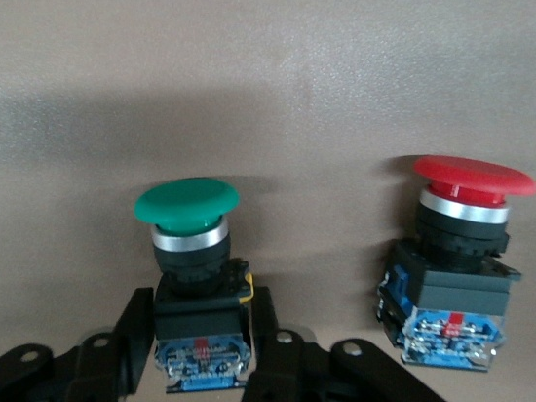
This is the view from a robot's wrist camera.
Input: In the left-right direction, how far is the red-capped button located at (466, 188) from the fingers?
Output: 0.095 m to the right
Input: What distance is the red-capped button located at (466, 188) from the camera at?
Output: about 0.132 m
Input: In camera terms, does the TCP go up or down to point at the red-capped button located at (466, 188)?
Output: up
